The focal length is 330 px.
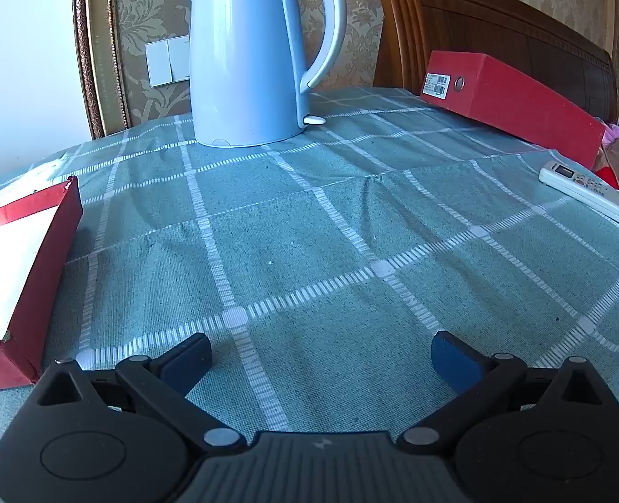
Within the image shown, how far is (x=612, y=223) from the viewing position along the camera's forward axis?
245 mm

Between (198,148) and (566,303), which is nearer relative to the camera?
(566,303)

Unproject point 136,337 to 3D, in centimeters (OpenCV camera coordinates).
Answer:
(-9.2, 4.5, 16.1)

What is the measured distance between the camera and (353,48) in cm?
72.5

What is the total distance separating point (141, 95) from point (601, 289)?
0.726 metres

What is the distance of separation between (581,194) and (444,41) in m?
0.635

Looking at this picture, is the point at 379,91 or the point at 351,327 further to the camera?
the point at 379,91

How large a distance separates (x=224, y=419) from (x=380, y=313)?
0.095 meters

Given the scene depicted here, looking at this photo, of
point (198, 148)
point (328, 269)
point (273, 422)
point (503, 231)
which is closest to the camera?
point (273, 422)

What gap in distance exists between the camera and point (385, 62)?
70.0cm

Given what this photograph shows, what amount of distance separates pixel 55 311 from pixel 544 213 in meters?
0.394

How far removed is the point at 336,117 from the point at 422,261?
0.330 metres

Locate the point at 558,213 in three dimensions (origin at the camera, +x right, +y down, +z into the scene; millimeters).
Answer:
(233, -37, 257)

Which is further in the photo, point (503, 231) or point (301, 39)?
point (301, 39)

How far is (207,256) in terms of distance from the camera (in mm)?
216

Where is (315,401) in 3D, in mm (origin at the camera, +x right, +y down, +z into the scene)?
(2, 63, 135)

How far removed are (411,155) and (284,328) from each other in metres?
0.260

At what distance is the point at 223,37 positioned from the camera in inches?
12.55

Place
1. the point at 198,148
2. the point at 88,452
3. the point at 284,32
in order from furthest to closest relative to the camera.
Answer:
1. the point at 198,148
2. the point at 284,32
3. the point at 88,452

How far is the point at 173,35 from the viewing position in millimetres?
512

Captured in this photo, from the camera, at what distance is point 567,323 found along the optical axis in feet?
0.511

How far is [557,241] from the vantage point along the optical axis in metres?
0.221

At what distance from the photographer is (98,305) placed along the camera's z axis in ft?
0.586
